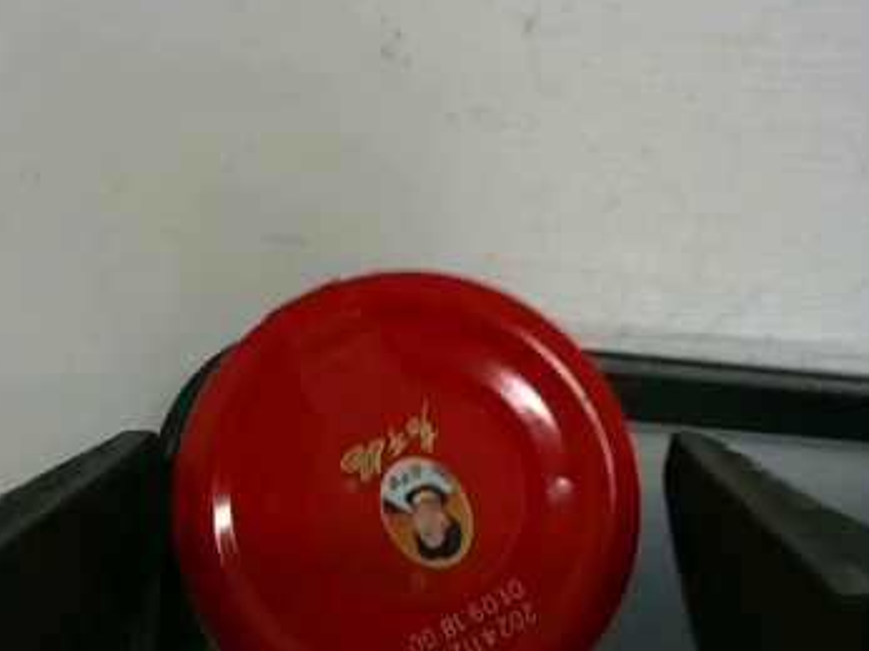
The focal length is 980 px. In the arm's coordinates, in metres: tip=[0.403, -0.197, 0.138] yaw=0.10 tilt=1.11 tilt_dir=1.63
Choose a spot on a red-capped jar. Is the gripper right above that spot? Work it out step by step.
Red-capped jar: at (406, 481)
Where the gripper would land: (411, 455)
Error right in the picture ≈ -0.001 m
Error up in the picture ≈ -0.005 m
Picture right, in the arm's axes = (cos(yaw), sin(yaw)) = (cos(0.10), sin(0.10)) = (0.995, 0.100)
Picture up, in the arm's axes = (-sin(yaw), cos(yaw)) = (-0.100, 0.995)
Move = error right × picture right + error up × picture up = -0.001 × (0.995, 0.100) + (-0.005) × (-0.100, 0.995) = (0.000, -0.005) m
Goal = tip + move = (0.403, -0.197) + (0.000, -0.005) = (0.403, -0.202) m
Distance to move = √(0.000² + (-0.005)²) = 0.005 m
Lined up (within 0.02 m)? 0.005 < 0.02, so yes
